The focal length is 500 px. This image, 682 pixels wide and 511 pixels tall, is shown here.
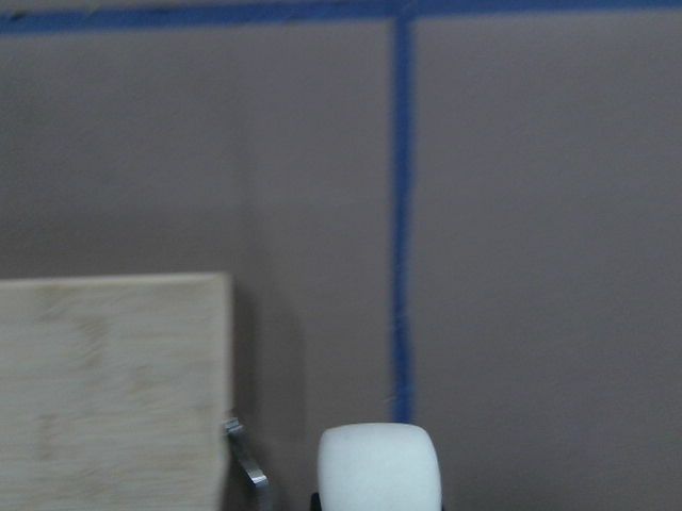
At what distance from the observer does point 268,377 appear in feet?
0.725

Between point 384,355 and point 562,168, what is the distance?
0.383 ft

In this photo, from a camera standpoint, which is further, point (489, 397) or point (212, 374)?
point (489, 397)

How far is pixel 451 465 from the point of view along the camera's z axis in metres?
0.225

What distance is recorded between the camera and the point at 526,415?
8.91 inches

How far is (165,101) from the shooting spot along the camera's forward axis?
0.219m

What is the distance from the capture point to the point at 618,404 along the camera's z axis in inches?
8.98

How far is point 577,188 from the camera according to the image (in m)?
0.225

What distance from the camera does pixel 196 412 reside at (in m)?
0.205

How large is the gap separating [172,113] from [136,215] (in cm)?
4.8

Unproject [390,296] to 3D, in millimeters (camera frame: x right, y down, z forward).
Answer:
(22, 17, 223)

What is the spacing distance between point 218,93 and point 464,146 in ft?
0.367

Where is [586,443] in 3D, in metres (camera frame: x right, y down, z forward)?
(0.113, 0.085, 0.228)

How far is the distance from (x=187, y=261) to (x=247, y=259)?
2.7cm

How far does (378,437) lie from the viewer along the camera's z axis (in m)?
0.143

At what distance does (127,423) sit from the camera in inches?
8.07

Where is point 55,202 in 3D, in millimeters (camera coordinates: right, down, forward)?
(-126, -25, 218)

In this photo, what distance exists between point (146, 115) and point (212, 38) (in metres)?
0.045
